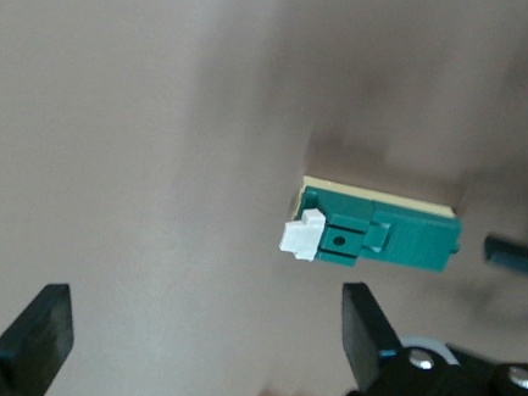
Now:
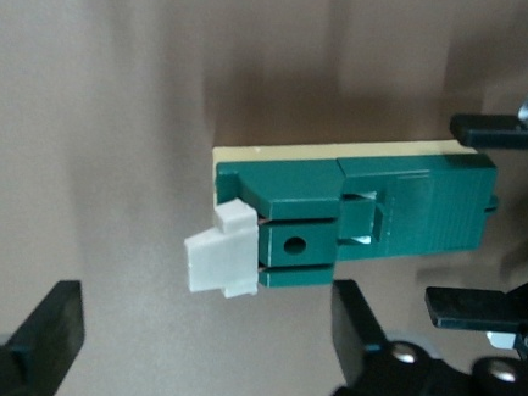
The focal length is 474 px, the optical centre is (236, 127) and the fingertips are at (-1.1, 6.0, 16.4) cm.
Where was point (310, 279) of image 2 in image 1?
[342, 261]
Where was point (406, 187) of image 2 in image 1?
[407, 225]
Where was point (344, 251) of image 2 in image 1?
[364, 252]
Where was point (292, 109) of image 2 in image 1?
[354, 165]
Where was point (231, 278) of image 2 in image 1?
[302, 249]
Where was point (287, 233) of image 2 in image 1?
[337, 233]
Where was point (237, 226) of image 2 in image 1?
[313, 222]
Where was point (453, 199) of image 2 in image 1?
[432, 239]
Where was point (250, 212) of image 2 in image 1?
[322, 217]
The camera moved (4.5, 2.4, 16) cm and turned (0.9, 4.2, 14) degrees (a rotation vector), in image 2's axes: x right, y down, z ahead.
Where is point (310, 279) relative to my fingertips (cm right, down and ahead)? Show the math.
Same point in image 1: (342, 261)
Lens distortion: small
With the camera's turn undone = (342, 261) rotated by (-0.9, -4.2, -14) degrees = (336, 242)
Shift in y = 242 - 279 = -37 px
Pixels from centre = 242 - 127 = 115 px
Depth = (focal length · move down - pixels from centre · move ahead) / shift = (474 · 2.4 - 115 · 16) / (-37) = (1137.6 - 1840) / (-37) = -702.4 / (-37) = 19.0 cm
Right of the camera = (x - centre x) · depth / focal length = (310 - 236) · 19.0 / 474 = 3.0 cm
Down from the camera = (y - centre y) · depth / focal length = (279 - 127) · 19.0 / 474 = 6.1 cm
From the fingertips = (right, down, depth) - fingertips = (3.0, 6.1, 19.0) - (-1.1, 6.0, 16.4) = (4.1, 0.1, 2.6) cm
Would the fingertips close on that exact spot? no
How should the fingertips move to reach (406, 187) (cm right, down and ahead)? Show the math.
Same point in image 1: (407, 225)
Lens distortion: small, but there's too little parallax to triangulate reliably
Depth ≈ 19.3 cm
Right of the camera = (x - centre x) · depth / focal length = (406 - 236) · 19.3 / 474 = 6.9 cm
Down from the camera = (y - centre y) · depth / focal length = (187 - 127) · 19.3 / 474 = 2.4 cm
From the fingertips = (right, down, depth) - fingertips = (6.9, 2.4, 19.3) - (-1.1, 6.0, 16.4) = (8.0, -3.6, 2.9) cm
Would the fingertips close on that exact spot? no
